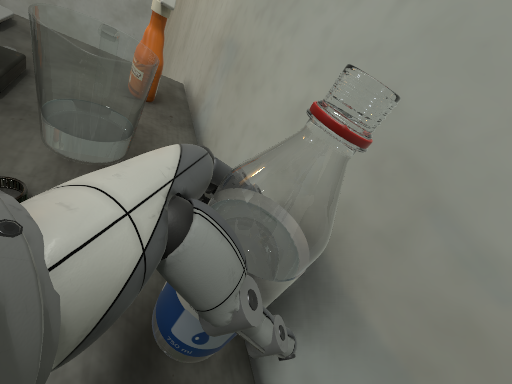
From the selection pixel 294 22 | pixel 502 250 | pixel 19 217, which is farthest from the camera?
pixel 294 22

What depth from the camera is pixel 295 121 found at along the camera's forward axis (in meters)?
0.241

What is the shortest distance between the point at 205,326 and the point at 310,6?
30.9 centimetres

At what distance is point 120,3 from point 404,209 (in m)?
2.085

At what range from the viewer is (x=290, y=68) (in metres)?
0.264

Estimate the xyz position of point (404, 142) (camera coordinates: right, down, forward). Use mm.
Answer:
(93, -31, 147)

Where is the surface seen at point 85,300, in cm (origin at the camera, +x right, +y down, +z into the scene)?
(-3.8, 2.4, 5.2)

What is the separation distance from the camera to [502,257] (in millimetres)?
104

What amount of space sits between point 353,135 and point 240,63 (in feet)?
1.137

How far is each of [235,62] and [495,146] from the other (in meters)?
0.386

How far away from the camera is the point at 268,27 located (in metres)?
0.325

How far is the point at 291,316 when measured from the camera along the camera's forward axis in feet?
0.658

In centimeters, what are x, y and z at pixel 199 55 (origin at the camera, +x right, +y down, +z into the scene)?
(-15.1, -36.5, 62.8)

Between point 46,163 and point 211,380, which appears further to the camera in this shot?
point 46,163

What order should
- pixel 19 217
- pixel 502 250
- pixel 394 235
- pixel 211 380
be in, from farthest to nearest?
pixel 211 380, pixel 394 235, pixel 502 250, pixel 19 217

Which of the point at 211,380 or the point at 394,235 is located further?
the point at 211,380

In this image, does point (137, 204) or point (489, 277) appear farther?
point (489, 277)

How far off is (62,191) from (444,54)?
0.194 metres

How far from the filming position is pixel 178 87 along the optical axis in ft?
2.193

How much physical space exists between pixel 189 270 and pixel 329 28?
0.808ft

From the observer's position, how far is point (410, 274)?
132 millimetres

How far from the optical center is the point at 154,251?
7.0cm

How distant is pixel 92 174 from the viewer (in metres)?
0.074
